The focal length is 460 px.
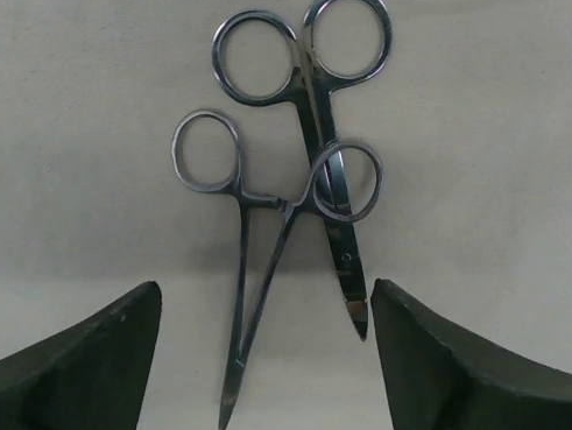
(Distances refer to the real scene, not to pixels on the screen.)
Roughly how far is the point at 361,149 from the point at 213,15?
0.06 m

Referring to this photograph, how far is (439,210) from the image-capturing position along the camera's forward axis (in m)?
0.16

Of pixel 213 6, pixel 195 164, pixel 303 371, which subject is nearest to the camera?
pixel 213 6

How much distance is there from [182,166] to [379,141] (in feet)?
0.22

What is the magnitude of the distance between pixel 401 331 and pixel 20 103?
13.6 cm

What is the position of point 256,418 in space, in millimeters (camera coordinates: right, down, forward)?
(-14, 97, 215)

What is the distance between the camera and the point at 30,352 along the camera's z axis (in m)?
0.09

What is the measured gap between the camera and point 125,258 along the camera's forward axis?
17.3 cm

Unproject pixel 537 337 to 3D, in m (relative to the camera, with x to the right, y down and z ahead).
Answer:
(0.106, 0.052, 0.189)

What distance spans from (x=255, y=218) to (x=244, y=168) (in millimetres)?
19

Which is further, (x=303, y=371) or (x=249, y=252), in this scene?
(x=303, y=371)

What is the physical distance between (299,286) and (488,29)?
0.11 m

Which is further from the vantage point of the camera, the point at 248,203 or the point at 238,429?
the point at 238,429

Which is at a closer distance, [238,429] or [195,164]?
[195,164]

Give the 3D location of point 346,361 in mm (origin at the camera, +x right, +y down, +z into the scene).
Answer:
(26, 64, 197)

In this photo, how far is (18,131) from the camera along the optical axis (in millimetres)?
150

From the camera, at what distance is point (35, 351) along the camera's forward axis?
0.09 m

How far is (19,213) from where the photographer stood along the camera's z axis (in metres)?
0.17

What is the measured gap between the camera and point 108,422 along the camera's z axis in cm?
10.4

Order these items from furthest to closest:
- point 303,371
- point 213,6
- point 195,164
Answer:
point 303,371 → point 195,164 → point 213,6

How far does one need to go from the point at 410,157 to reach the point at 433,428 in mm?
88

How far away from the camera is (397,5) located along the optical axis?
5.12 inches

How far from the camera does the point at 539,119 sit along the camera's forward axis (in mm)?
145
